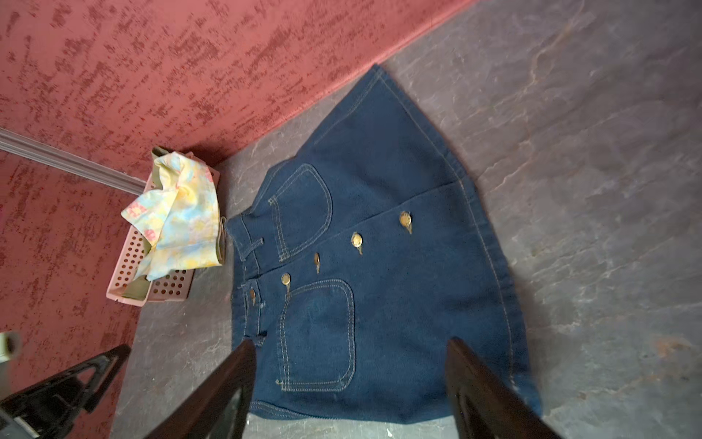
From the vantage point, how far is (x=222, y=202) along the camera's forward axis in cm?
62.1

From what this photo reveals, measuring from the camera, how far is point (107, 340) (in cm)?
65.7

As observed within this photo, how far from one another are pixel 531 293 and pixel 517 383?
0.077 m

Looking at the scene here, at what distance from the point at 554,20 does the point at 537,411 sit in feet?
1.337

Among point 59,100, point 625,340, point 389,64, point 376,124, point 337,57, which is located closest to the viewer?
point 625,340

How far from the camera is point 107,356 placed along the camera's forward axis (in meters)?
0.298

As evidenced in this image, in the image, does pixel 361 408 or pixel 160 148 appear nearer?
pixel 361 408

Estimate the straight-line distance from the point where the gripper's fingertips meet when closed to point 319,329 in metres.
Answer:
0.274

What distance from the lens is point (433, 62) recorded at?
39.2cm

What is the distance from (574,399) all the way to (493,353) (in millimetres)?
60

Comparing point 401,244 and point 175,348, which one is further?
point 175,348

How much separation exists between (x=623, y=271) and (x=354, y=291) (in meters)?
0.264

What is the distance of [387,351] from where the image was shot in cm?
29.1

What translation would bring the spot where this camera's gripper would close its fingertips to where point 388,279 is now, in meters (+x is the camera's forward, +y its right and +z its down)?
(0.220, 0.055, 0.029)

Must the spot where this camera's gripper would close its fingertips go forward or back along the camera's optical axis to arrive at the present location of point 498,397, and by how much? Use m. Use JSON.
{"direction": "back", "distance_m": 0.029}

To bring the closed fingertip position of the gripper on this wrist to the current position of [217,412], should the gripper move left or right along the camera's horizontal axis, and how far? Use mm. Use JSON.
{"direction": "left", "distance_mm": 35}

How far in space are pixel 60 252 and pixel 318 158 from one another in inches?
28.69

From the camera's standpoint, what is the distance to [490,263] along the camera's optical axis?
0.874 ft

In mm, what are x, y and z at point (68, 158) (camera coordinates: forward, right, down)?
(665, -753, -138)

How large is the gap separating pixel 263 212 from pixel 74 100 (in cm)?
46.6

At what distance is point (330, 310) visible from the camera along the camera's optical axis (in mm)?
345

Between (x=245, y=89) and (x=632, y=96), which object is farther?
(x=245, y=89)

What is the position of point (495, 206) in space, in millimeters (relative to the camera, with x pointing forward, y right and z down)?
(280, 170, -8)

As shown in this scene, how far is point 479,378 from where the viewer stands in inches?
2.82

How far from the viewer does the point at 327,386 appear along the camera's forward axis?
317 millimetres

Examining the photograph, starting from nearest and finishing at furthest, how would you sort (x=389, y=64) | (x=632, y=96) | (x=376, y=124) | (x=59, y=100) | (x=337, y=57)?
(x=632, y=96), (x=376, y=124), (x=389, y=64), (x=337, y=57), (x=59, y=100)

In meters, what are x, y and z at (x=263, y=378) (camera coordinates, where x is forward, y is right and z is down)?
(0.371, -0.126, 0.233)
